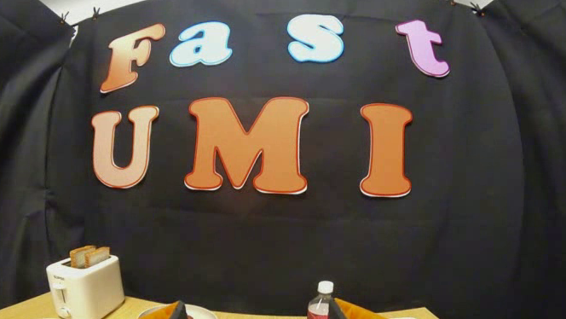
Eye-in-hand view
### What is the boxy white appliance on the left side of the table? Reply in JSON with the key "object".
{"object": "toaster"}

### the depth at pixel (133, 93)?
Looks like 779 mm.

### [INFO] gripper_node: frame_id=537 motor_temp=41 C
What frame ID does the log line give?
The frame ID in the log line is 537.

### Depth reading at pixel (100, 165)?
Approximately 747 mm.

### Is pixel (173, 169) nearer to the camera than the capped bottle at (317, 317), or the other way round?
The capped bottle at (317, 317) is in front.

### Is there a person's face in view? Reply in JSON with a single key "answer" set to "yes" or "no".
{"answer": "no"}

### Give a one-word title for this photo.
Letters

